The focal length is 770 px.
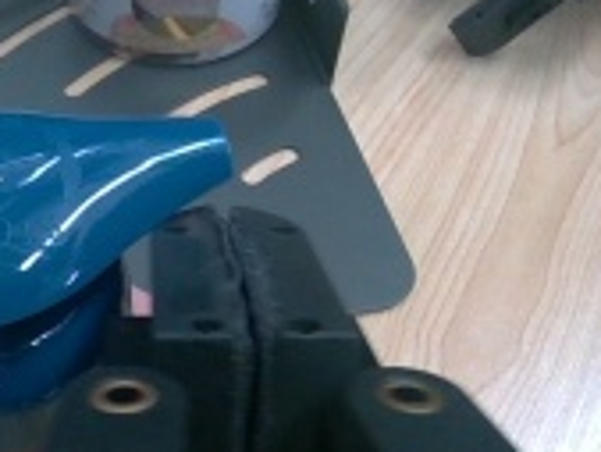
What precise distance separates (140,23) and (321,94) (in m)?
0.08

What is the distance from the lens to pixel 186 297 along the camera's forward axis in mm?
89

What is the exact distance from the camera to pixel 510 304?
0.888 ft

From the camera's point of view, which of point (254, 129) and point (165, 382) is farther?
point (254, 129)

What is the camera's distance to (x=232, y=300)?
90mm

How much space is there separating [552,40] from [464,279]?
0.451ft

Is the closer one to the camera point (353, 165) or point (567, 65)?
point (353, 165)

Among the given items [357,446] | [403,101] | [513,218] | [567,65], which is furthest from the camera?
[567,65]

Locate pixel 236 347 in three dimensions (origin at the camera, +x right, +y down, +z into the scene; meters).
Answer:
(-0.007, 0.013, 0.081)

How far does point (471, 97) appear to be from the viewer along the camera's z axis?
328 millimetres

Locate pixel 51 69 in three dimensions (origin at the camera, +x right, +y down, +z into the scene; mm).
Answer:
(-101, -64, 303)

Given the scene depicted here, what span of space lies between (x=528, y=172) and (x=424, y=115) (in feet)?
0.14

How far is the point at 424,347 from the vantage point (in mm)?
255

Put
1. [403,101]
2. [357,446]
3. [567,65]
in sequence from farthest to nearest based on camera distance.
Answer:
[567,65]
[403,101]
[357,446]

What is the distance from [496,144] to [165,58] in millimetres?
132

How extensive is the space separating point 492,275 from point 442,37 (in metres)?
0.12

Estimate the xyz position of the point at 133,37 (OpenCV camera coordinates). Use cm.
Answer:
(-6.6, -7.5, 30.1)

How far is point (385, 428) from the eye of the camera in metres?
0.07

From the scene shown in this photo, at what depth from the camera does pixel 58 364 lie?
8.6cm

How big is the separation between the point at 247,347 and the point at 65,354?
0.071 feet

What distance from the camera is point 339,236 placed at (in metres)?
0.27

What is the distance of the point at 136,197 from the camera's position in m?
0.08

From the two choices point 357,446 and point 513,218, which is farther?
point 513,218
